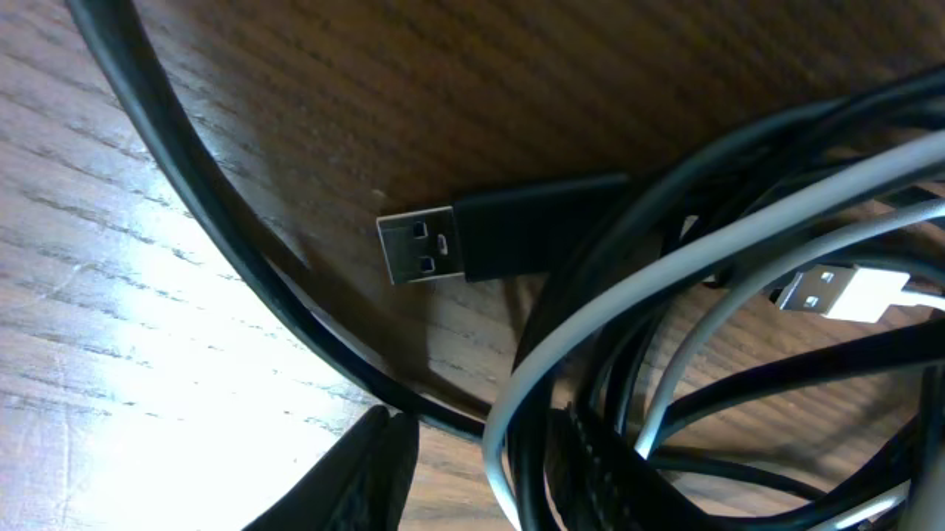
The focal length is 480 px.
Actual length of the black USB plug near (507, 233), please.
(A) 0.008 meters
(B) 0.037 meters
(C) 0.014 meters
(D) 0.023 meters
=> (B) 0.037 meters
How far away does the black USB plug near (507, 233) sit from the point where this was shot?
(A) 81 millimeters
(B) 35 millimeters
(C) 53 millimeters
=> (A) 81 millimeters
